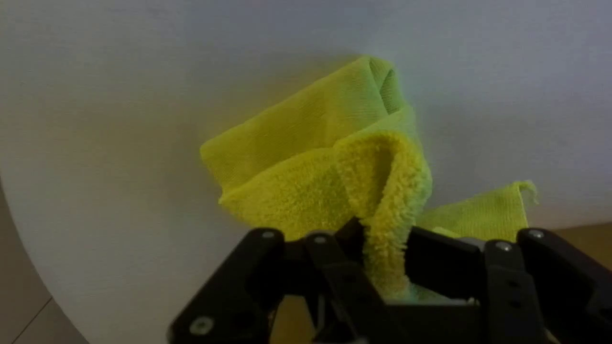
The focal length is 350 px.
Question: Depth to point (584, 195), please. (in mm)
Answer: 284 mm

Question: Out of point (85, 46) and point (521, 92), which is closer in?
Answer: point (521, 92)

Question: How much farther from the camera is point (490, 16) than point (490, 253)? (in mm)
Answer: 103 mm

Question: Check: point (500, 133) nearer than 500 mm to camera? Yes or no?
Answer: yes

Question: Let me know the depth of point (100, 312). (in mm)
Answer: 572 mm

